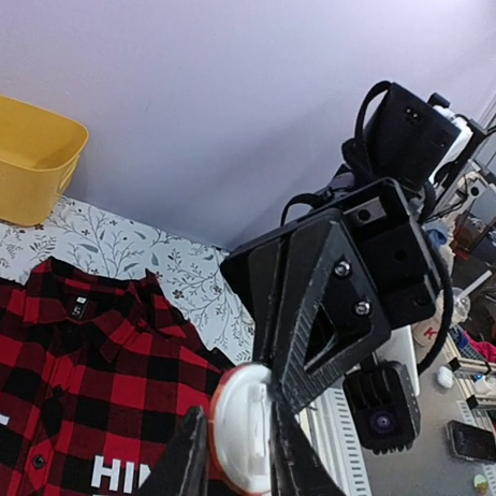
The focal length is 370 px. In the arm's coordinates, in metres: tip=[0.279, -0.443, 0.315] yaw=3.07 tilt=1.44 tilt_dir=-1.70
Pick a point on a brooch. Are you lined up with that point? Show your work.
Brooch: pixel (244, 425)
Spot straight below the gripper: (239, 418)
Gap right in the picture ≈ 0.003 m
Gap up in the picture ≈ -0.001 m
Picture right, in the arm's axes = (cos(yaw), sin(yaw)) = (cos(3.07), sin(3.07)) = (-0.997, 0.072)
Picture up, in the arm's axes = (-sin(yaw), cos(yaw)) = (-0.072, -0.997)
Move = gap right · picture right + gap up · picture up = 0.003 · (-0.997, 0.072) + (-0.001) · (-0.072, -0.997) = (-0.003, 0.001) m
Goal = tip + move = (0.279, -0.443) + (-0.003, 0.001) = (0.276, -0.442) m
Distance to move = √((-0.003)² + 0.001²) = 0.003 m
Lined up (within 0.02 m)? 0.003 < 0.02, so yes
